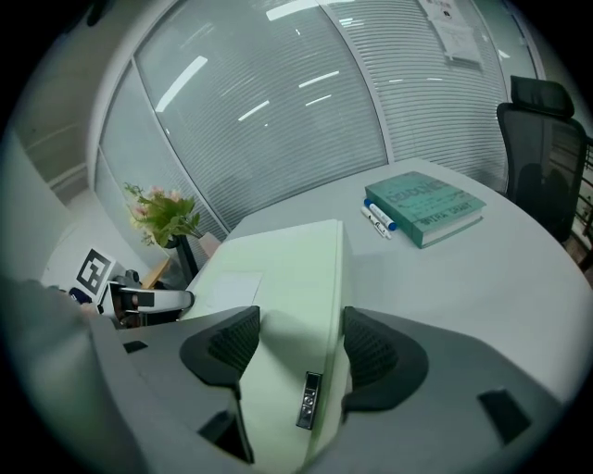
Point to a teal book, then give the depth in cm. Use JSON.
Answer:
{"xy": [425, 205], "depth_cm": 21.1}

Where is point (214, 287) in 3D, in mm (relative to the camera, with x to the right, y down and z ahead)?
(-118, 70, 175)

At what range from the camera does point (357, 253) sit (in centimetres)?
25.7

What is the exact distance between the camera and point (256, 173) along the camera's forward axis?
73.0 cm

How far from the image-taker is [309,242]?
5.27 inches

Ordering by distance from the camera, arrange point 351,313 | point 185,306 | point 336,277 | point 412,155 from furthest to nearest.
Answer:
point 412,155 → point 185,306 → point 336,277 → point 351,313

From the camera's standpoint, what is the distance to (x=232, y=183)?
2.549 ft

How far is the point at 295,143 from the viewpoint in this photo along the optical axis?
0.614 m

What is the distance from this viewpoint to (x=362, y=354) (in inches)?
2.45

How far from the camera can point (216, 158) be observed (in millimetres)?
689

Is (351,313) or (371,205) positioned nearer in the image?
(351,313)

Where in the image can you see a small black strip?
(305,400)

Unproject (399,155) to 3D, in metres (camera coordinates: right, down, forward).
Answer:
(0.509, -0.419, 0.556)

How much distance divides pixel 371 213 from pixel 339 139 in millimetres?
486

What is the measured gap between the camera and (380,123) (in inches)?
19.02

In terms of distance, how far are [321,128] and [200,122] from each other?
2.209 feet

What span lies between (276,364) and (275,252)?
103 millimetres

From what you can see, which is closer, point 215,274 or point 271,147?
point 215,274

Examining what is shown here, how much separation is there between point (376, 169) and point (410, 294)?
0.622 metres
